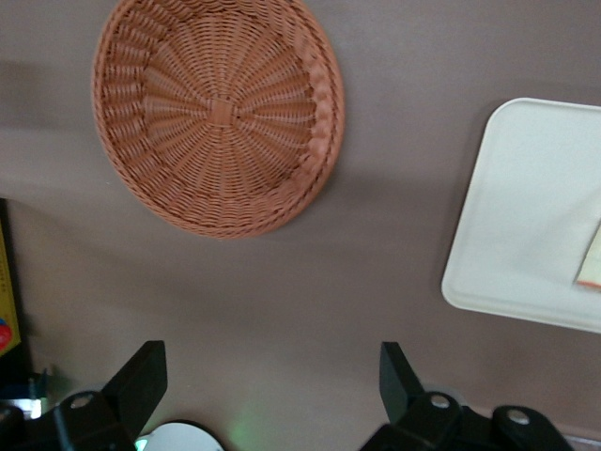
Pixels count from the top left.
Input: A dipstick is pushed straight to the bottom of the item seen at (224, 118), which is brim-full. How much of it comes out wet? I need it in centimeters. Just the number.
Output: 4.4
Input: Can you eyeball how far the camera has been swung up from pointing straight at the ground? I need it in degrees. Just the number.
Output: 21
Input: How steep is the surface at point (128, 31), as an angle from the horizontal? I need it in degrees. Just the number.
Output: 62
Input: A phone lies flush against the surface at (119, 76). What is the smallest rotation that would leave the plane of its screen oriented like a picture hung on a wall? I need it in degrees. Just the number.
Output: 32
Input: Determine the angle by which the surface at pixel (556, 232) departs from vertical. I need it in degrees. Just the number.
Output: 90
